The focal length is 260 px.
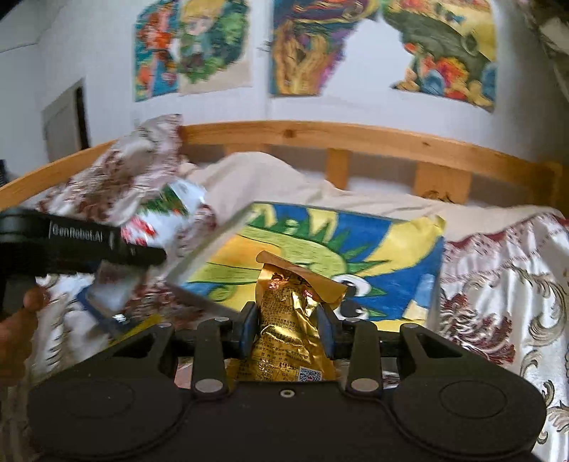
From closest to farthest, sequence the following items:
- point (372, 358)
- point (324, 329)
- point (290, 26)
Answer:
point (372, 358) < point (324, 329) < point (290, 26)

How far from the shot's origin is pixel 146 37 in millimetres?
610

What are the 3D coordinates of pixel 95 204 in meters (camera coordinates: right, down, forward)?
(-0.377, -0.081, 0.421)

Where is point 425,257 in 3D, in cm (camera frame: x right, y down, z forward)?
(20.1, 1.8, 35.0)

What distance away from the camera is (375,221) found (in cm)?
42.9

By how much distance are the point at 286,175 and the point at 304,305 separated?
17.65 inches

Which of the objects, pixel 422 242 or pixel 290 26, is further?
pixel 290 26

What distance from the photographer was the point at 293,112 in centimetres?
58.2

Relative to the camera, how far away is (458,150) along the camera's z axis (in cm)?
40.9

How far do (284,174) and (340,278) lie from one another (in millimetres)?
281

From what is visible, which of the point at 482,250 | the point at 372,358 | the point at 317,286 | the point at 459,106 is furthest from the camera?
the point at 459,106

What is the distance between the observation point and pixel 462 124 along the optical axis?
43.2cm

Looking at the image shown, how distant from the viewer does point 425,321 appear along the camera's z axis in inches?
10.69

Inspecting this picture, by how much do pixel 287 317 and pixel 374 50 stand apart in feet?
1.903

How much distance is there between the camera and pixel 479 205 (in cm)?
44.4

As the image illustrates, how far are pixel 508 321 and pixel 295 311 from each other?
0.851 feet

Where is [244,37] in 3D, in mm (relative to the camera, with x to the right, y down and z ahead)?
(-110, -533, 520)

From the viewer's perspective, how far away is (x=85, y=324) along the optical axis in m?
0.274

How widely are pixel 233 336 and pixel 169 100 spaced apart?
858mm

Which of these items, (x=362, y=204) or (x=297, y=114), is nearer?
(x=362, y=204)

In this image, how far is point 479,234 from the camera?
0.344 m

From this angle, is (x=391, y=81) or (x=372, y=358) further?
(x=391, y=81)

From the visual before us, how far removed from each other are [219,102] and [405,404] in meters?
0.762
